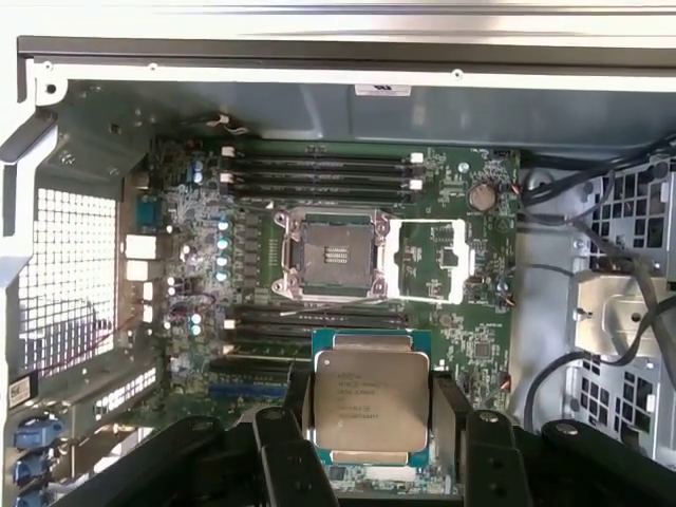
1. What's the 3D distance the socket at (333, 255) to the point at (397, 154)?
95 mm
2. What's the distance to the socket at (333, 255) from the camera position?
It's roughly 338 mm from the lens.
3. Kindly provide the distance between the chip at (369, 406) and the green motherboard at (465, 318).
~202 mm
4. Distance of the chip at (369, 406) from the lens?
Its depth is about 157 mm.
